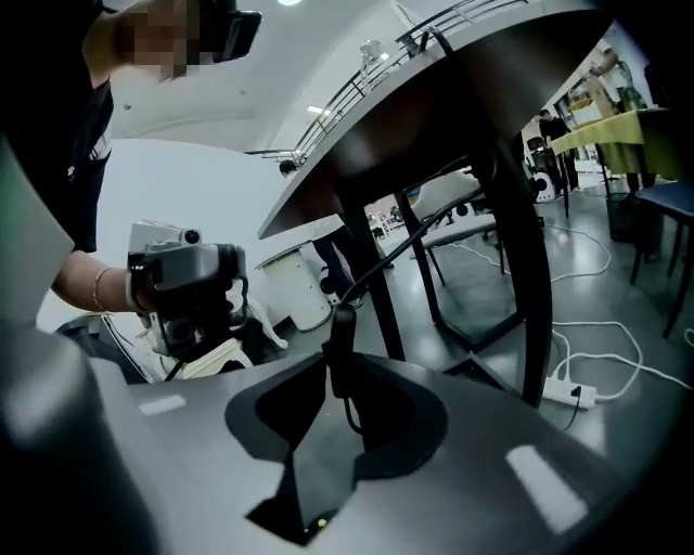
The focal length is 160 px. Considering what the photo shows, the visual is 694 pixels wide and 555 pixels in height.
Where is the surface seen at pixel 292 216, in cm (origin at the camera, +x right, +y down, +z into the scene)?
(-11.2, -13.3, 34.9)

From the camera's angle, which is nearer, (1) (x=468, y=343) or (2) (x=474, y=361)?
(2) (x=474, y=361)

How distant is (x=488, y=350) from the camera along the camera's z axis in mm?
506

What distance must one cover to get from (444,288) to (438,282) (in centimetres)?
12.2

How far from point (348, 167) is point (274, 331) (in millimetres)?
1862

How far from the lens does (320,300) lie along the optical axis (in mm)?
1479

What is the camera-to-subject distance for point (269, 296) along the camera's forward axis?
1771mm

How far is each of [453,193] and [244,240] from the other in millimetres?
1996

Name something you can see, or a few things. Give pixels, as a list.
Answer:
- dark cord (399, 248)
- black inline switch (338, 345)
- white power strip (572, 396)

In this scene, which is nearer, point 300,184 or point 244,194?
point 300,184

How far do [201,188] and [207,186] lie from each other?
3.04 inches

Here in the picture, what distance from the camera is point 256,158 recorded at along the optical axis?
188.2 cm

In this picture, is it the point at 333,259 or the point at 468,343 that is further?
the point at 333,259

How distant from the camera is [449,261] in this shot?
4.617ft

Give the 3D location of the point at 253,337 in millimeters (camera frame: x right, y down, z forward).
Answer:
(-595, 416, 989)

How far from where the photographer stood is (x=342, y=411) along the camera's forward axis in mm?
589

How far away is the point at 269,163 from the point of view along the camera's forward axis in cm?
202.2

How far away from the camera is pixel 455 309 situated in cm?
83.0
